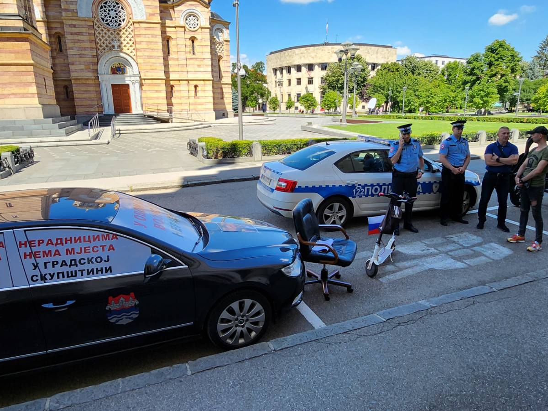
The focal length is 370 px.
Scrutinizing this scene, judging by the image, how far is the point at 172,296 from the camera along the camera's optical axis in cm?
330

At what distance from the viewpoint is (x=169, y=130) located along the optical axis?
103 ft

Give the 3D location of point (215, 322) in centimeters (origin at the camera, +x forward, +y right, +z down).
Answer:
(352, -56, 112)

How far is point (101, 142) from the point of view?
75.7 ft

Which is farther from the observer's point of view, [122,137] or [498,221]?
[122,137]

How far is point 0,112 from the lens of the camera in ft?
72.8

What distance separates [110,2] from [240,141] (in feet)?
98.1

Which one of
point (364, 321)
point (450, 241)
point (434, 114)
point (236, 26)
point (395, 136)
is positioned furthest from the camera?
point (434, 114)

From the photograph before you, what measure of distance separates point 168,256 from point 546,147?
20.1 ft

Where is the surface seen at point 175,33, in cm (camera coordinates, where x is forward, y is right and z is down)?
(3977, -1066, -1861)

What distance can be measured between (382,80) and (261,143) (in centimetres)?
7080

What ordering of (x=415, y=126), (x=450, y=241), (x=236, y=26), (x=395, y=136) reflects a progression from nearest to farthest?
(x=450, y=241), (x=236, y=26), (x=395, y=136), (x=415, y=126)

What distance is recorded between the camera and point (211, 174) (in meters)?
13.4

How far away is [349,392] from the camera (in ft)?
10.3

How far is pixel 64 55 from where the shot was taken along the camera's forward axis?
36.0 metres

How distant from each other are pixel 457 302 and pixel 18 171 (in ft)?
52.5

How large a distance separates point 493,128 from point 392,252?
101 ft

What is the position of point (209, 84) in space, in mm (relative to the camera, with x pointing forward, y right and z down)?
(41524, -7306, -13633)

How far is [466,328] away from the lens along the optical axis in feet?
13.4

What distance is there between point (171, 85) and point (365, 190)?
3837 centimetres

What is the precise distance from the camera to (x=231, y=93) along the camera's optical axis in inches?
1898

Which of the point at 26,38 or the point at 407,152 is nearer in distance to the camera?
the point at 407,152

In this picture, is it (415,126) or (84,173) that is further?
(415,126)
